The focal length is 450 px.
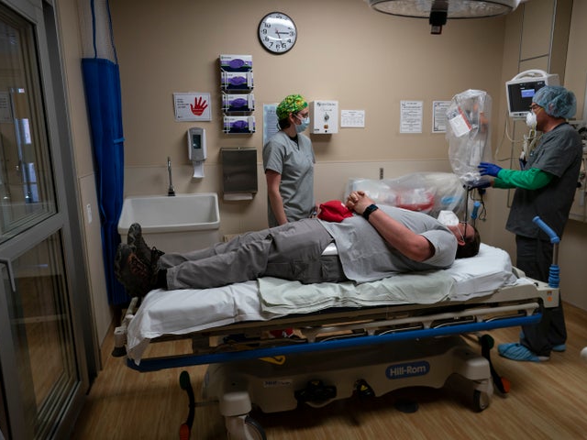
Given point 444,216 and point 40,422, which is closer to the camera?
point 40,422

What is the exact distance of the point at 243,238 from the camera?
2096 mm

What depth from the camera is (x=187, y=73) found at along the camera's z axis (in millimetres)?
3239

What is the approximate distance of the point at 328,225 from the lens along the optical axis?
6.83 feet

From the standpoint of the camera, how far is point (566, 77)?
10.6 feet

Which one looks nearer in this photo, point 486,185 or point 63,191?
point 63,191

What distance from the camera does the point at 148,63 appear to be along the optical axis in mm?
3181

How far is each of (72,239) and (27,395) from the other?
77 cm

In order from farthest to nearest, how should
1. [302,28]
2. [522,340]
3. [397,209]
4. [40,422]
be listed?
[302,28] > [522,340] > [397,209] > [40,422]

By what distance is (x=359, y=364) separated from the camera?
6.78ft

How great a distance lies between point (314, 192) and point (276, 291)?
1.86m

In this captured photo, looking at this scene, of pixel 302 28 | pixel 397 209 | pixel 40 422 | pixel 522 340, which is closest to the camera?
pixel 40 422

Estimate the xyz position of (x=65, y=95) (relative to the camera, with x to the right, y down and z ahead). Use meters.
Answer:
(-1.07, -0.59, 2.14)

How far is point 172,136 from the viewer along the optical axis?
10.8ft

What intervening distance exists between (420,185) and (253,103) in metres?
1.45

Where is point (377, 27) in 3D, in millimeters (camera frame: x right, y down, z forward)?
(658, -1504, 3498)

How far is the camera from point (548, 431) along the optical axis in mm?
1976

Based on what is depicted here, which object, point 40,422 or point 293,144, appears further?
point 293,144

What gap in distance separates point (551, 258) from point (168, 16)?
9.69ft

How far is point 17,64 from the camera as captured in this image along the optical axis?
186 centimetres

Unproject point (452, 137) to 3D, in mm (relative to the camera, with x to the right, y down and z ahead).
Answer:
(1131, -583, 3160)

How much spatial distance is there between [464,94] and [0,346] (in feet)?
9.52

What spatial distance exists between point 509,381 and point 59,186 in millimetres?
2429
